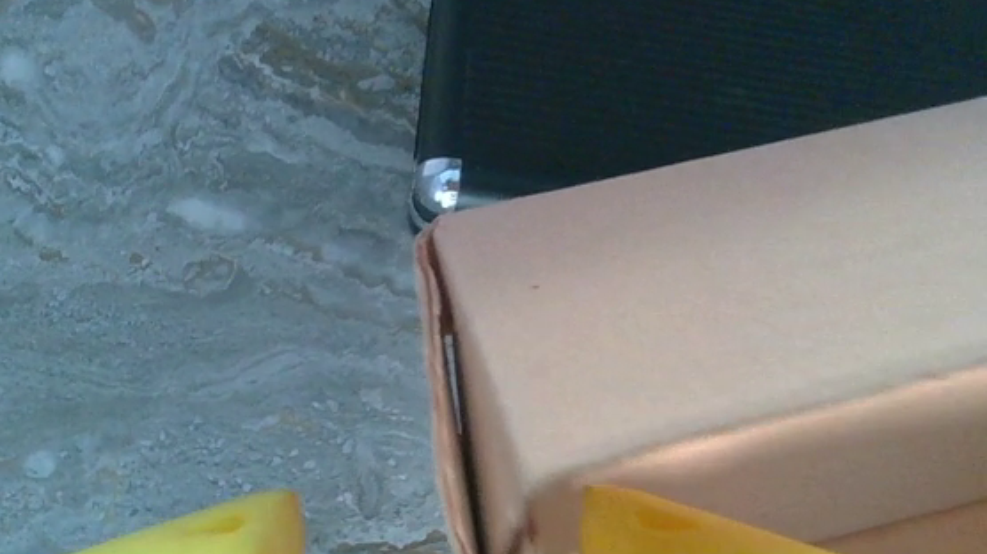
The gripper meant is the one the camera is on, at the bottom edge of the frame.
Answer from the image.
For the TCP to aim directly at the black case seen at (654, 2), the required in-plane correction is 3.3 in to the right and 1.9 in up.
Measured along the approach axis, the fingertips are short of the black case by 8.7 in.
